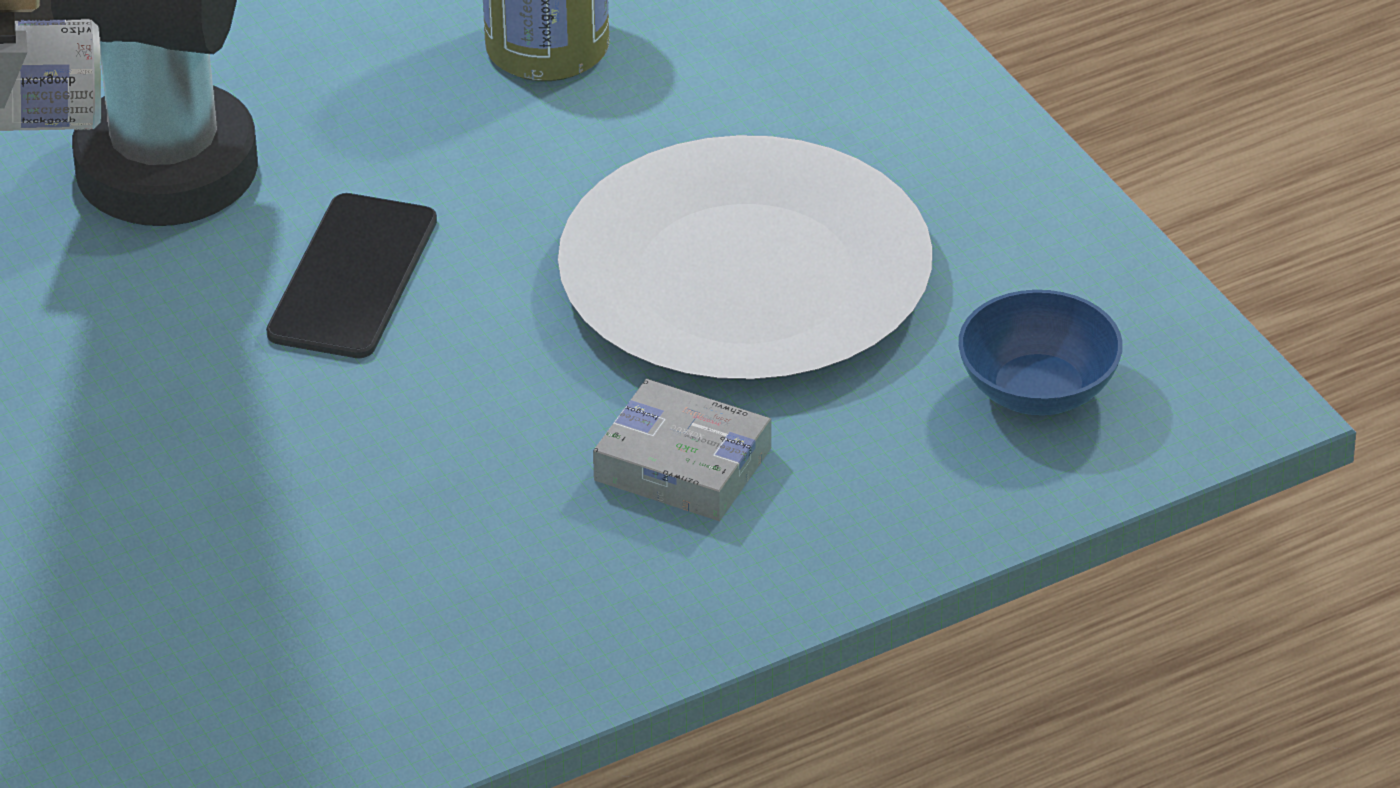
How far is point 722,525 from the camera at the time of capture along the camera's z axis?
10.795ft

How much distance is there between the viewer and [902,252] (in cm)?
346.1

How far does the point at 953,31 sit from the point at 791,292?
0.30 m

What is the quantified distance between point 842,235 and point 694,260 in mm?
101

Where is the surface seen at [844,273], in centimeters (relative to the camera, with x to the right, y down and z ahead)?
(9.6, -8.0, 346.3)

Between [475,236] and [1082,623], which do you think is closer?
[475,236]

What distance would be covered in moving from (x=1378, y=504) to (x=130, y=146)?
50.08 inches

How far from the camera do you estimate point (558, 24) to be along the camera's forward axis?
358.6 cm

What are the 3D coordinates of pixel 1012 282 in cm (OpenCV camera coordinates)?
(20.7, -7.4, 346.0)

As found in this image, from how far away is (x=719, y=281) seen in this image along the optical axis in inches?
136.17

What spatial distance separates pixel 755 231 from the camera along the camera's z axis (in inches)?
137.64

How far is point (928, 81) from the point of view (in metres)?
3.62

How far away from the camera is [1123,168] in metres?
4.65

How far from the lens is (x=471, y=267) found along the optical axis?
11.414 feet

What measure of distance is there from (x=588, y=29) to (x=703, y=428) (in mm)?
402

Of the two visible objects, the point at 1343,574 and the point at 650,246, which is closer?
the point at 650,246
